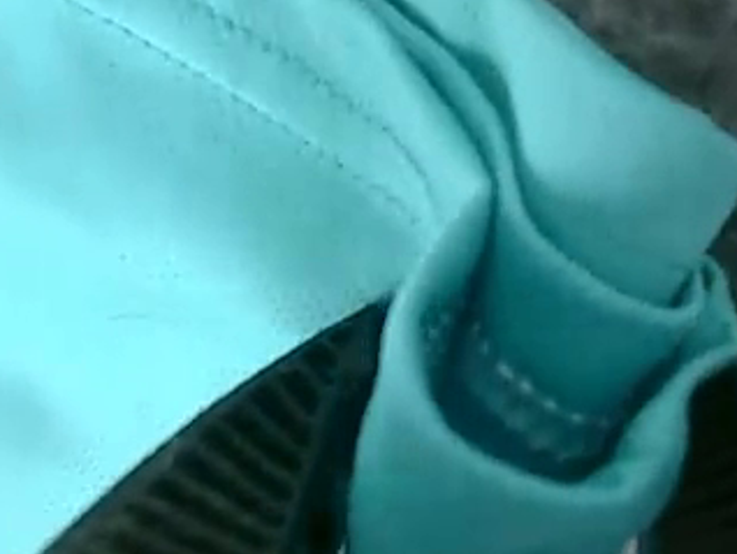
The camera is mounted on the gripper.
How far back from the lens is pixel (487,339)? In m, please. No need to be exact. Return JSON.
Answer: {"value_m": 0.12}
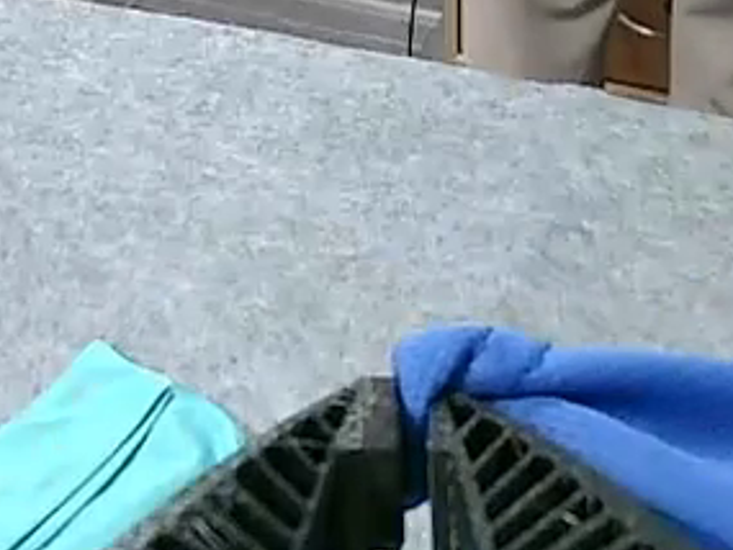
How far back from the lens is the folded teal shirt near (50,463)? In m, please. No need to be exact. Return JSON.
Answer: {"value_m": 0.51}
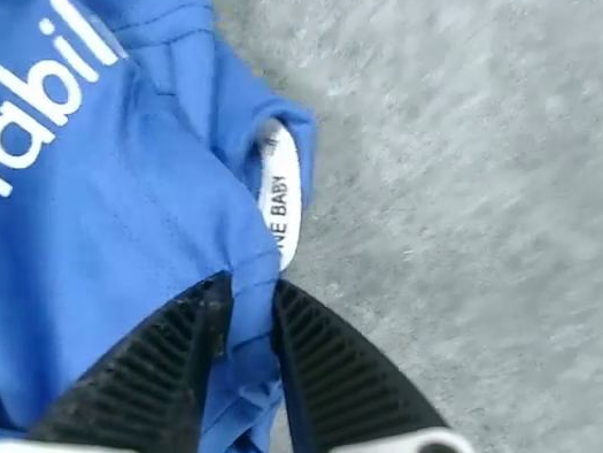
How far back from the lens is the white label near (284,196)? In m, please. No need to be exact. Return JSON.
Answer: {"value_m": 0.14}
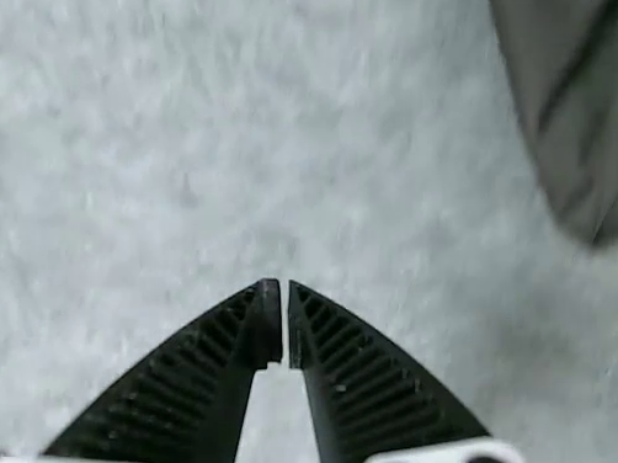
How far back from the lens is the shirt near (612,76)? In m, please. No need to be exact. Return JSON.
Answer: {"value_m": 0.23}
